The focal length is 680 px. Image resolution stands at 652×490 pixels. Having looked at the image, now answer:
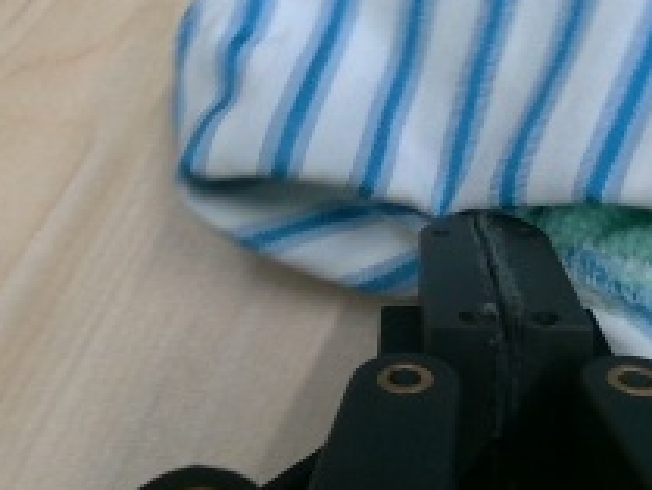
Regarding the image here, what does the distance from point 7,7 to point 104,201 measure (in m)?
0.053

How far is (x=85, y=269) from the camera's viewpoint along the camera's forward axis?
5.17 inches

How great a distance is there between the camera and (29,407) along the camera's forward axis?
0.409 feet

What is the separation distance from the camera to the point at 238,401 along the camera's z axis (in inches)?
4.72

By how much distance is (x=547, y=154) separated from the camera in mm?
90

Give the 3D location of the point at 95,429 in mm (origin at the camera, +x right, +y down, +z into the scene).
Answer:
(-38, 31, 122)

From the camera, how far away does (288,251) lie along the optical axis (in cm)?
11.7

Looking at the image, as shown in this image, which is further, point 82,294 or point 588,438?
point 82,294

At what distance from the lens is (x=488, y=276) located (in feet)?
0.272

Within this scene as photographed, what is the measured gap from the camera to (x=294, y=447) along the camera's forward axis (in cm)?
11.6

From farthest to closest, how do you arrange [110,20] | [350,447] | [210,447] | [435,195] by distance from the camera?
1. [110,20]
2. [210,447]
3. [435,195]
4. [350,447]

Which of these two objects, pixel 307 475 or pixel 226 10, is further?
pixel 226 10

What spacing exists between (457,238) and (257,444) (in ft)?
0.172

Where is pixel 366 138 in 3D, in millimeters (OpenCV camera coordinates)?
(6, -15, 94)

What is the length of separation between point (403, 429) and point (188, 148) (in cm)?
5.5

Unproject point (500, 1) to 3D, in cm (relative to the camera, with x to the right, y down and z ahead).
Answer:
(2.4, -3.4, 9.1)

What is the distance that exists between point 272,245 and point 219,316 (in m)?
0.016

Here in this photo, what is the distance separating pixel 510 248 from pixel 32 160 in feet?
0.322

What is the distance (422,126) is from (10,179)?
87mm

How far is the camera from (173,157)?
0.136 m

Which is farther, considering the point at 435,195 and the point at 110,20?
the point at 110,20

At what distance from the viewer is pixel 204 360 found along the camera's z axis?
123 millimetres

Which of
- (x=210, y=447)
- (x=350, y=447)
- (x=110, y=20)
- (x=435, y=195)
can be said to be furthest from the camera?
(x=110, y=20)
